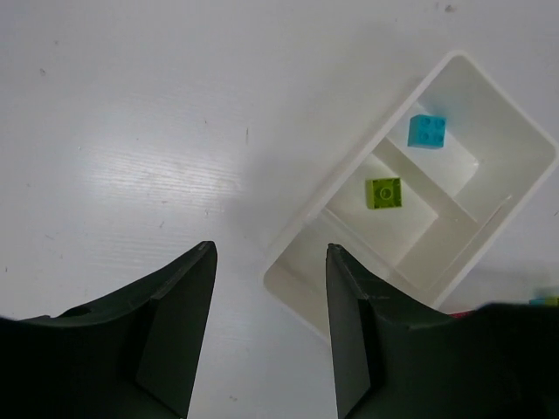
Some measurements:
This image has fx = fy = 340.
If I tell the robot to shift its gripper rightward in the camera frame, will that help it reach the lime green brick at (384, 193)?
yes

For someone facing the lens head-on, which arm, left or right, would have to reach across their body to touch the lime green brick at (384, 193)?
right

